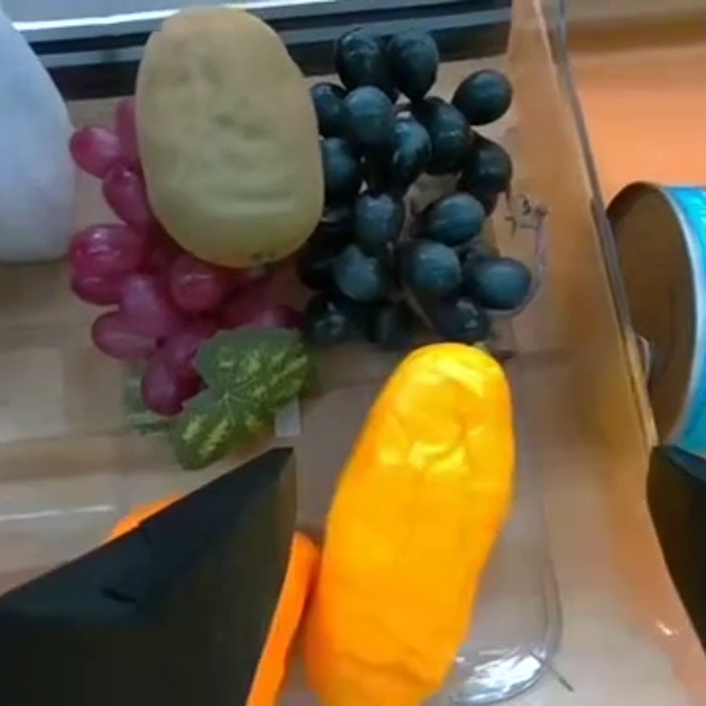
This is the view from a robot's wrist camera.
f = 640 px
From the wrist camera view, how far is the brownish fruit at [228, 128] from the fingertips? (Unit: inches)
Answer:
4.3
